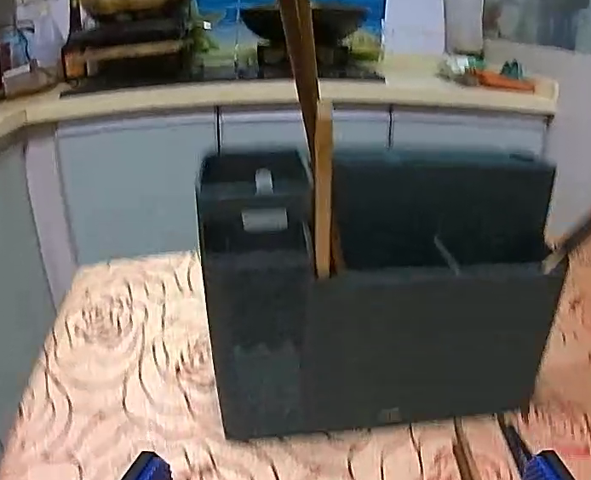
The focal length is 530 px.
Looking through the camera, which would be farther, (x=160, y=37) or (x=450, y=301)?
(x=160, y=37)

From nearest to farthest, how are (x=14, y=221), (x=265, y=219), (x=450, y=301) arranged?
1. (x=265, y=219)
2. (x=450, y=301)
3. (x=14, y=221)

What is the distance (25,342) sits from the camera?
3.366 ft

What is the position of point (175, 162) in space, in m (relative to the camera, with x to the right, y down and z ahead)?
(-0.259, -0.171, 1.113)

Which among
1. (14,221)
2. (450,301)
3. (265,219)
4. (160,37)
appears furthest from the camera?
(160,37)

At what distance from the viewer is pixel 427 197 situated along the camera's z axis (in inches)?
11.67

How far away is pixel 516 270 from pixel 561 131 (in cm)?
97.1

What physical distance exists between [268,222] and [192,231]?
3.147 ft

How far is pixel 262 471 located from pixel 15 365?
890 mm

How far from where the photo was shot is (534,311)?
28.6 cm

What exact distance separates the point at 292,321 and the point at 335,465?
95mm

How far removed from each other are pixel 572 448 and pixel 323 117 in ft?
0.859

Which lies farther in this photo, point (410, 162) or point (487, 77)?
point (487, 77)

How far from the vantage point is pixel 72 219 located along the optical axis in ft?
3.760

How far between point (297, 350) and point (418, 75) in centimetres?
118.4

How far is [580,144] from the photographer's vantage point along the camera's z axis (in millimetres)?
1005

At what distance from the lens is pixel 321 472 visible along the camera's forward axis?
0.285m

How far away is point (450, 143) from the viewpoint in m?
1.134

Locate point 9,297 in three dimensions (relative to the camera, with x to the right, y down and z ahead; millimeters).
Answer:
(-594, 97, 970)

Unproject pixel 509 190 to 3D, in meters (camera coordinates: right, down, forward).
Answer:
(0.128, -0.033, 0.299)

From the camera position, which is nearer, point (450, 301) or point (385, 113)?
point (450, 301)

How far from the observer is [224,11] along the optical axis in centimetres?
149.7

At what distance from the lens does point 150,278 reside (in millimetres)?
514
